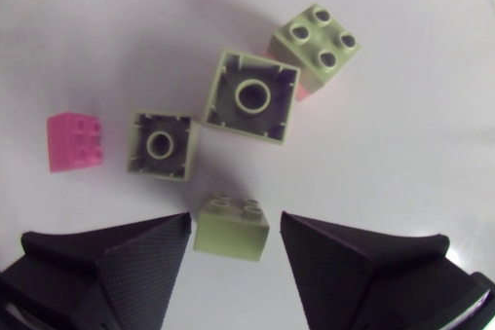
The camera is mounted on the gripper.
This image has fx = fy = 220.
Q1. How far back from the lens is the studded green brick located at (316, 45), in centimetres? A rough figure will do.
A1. I'd estimate 8 cm.

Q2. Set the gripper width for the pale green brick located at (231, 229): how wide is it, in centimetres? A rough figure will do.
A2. Best guess: 3 cm.

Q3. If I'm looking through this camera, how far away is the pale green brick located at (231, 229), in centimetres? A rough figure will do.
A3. 9 cm from the camera.

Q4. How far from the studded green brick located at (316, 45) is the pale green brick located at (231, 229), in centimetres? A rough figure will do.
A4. It's about 9 cm.

